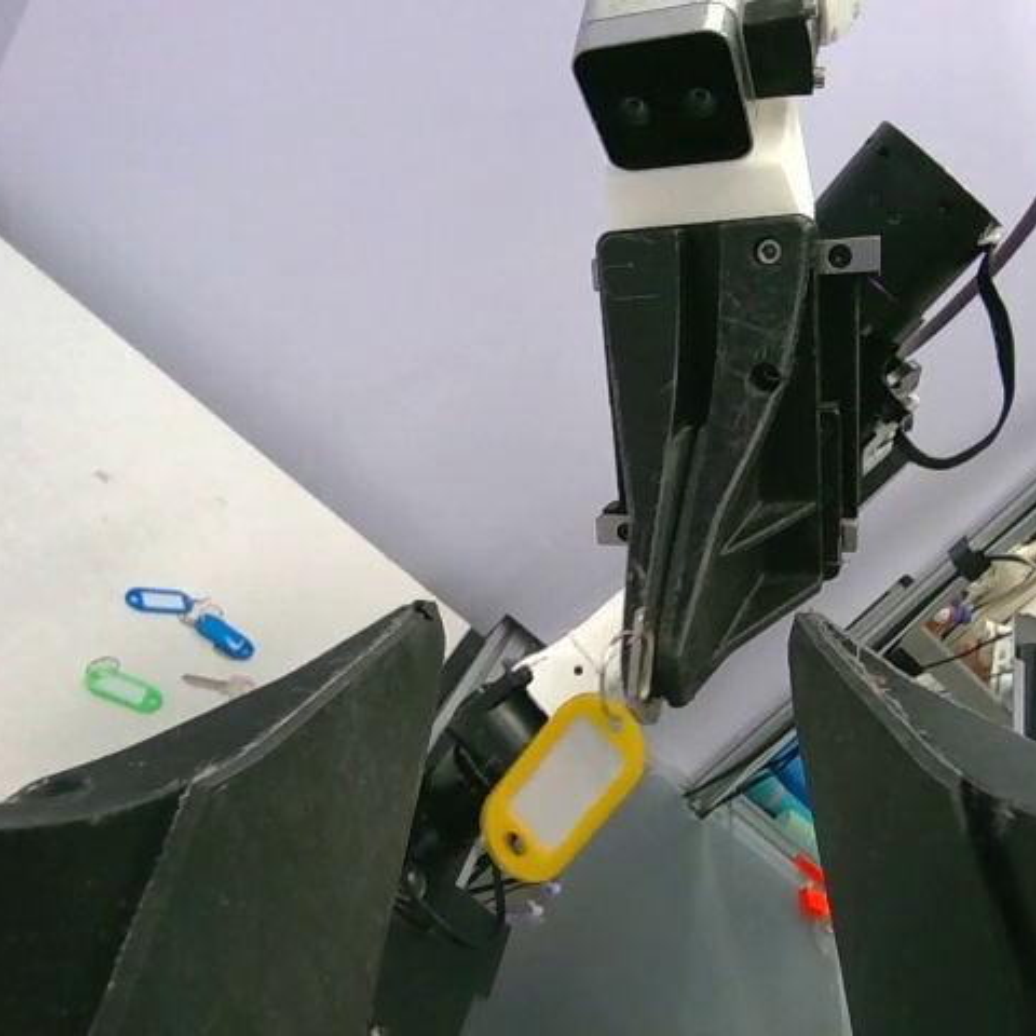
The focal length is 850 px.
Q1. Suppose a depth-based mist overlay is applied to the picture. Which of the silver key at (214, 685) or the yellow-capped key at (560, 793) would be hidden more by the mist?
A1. the silver key

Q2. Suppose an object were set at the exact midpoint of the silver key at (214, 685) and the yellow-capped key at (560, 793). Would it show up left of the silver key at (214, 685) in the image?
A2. no

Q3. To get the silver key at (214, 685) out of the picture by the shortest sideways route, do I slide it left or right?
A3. left

